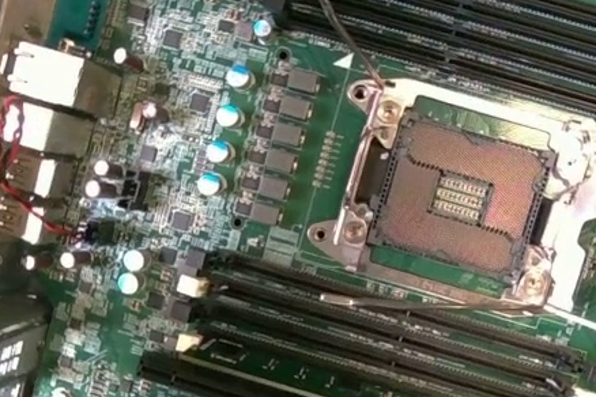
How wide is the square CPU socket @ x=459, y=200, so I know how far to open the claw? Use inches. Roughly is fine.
2 inches
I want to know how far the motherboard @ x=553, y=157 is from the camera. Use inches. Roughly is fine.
8 inches
